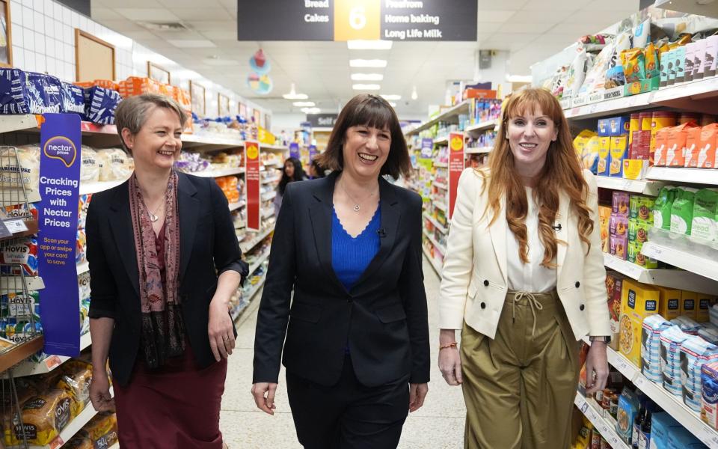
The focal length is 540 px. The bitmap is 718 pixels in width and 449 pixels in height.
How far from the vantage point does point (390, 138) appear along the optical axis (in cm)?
178

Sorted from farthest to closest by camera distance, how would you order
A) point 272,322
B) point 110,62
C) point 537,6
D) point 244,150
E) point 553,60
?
point 537,6 → point 244,150 → point 110,62 → point 553,60 → point 272,322

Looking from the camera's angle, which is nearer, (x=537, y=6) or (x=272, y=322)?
(x=272, y=322)

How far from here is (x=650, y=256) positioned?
80.8 inches

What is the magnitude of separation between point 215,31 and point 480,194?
8.68 meters

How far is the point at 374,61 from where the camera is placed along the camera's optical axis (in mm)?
12594

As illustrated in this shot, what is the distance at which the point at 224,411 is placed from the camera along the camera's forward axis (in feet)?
11.9

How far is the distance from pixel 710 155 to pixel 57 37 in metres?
4.00

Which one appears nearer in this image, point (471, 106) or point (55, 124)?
point (55, 124)

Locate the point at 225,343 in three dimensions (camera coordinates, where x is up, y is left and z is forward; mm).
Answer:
(-419, 469, 1901)

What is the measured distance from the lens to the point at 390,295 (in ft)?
5.82

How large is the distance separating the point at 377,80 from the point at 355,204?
47.1ft

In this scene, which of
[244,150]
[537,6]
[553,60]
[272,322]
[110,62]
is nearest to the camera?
[272,322]

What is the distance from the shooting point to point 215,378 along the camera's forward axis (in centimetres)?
199

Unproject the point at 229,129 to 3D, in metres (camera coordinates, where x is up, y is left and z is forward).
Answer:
(1.04, 1.42, 5.95)

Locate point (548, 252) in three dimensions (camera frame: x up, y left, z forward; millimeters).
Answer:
(-95, -641, 1831)

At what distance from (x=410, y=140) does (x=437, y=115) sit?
521cm

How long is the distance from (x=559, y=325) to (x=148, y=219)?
57.1 inches

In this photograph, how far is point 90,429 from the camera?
279 cm

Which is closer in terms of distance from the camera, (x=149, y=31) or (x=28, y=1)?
(x=28, y=1)

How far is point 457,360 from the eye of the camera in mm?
1942

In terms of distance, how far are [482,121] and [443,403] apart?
3.26 meters

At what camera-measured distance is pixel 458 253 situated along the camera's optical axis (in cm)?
196
